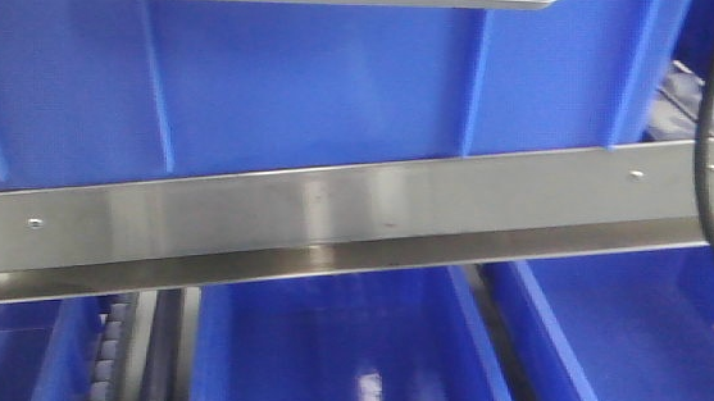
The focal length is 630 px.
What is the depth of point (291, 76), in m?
0.376
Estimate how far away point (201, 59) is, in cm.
36.6
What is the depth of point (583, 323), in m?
0.986
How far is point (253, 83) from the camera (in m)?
0.377
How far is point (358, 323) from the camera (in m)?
0.993
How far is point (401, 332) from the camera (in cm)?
97.5
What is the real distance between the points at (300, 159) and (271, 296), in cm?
62.1
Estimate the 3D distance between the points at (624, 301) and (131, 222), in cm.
86.7
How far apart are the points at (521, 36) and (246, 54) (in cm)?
16.6
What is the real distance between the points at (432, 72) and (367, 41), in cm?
4.7
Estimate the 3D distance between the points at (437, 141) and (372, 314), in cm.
65.0
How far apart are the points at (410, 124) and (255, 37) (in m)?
0.116
